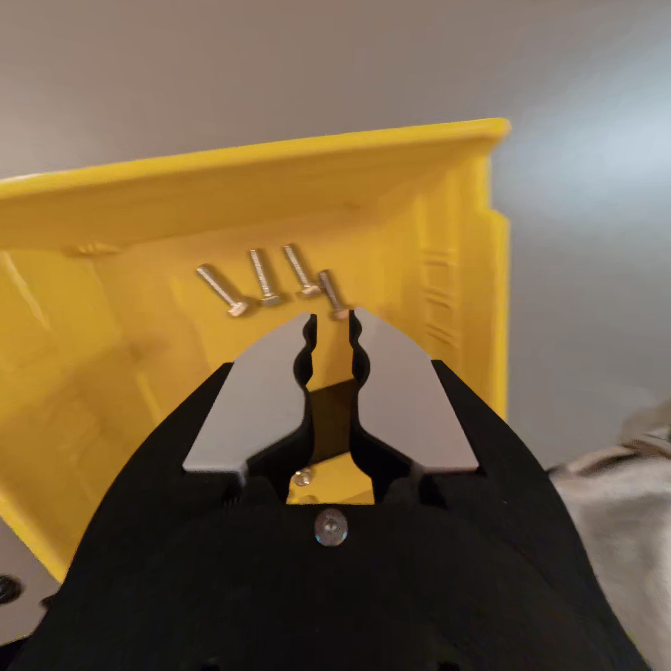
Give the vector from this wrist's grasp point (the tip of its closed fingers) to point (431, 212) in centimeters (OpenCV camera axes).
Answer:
(5.2, -5.6, 0.5)

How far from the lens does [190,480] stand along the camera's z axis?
6.2 centimetres

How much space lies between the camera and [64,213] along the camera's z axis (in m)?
0.10

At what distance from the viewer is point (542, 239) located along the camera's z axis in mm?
250

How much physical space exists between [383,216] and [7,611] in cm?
44.3

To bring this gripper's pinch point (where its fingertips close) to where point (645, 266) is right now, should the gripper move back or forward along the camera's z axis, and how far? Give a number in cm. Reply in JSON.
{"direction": "forward", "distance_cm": 14.5}

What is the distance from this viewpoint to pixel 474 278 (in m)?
0.14

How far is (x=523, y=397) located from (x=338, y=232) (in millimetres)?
265

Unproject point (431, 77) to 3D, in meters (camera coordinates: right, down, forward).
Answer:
(0.065, -0.175, 0.190)

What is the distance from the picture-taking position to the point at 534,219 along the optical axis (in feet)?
0.79

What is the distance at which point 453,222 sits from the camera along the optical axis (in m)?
0.14

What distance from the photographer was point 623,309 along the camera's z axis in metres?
0.30

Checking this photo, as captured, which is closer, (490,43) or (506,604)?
(506,604)

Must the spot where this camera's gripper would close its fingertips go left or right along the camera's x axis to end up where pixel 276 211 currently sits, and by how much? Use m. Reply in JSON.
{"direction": "left", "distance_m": 0.034}

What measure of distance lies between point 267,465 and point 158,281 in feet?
0.53

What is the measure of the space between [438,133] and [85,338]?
0.19 metres

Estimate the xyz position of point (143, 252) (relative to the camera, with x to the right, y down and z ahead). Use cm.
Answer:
(-11.8, -5.1, 17.2)

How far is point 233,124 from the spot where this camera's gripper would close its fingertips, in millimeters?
136

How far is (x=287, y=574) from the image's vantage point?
4.5 cm

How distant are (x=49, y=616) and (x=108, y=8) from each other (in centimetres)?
24.4

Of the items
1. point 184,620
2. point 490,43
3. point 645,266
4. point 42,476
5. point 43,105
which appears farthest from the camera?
point 645,266

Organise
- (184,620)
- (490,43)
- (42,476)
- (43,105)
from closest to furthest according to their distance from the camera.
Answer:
(184,620), (42,476), (43,105), (490,43)

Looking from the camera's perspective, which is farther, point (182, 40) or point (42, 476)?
point (182, 40)

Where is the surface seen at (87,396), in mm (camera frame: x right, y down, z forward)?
(-128, 31, 145)

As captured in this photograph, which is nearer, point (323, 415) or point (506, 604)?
point (506, 604)

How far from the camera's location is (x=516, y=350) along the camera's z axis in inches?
11.04

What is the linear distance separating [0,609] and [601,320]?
2.018 feet
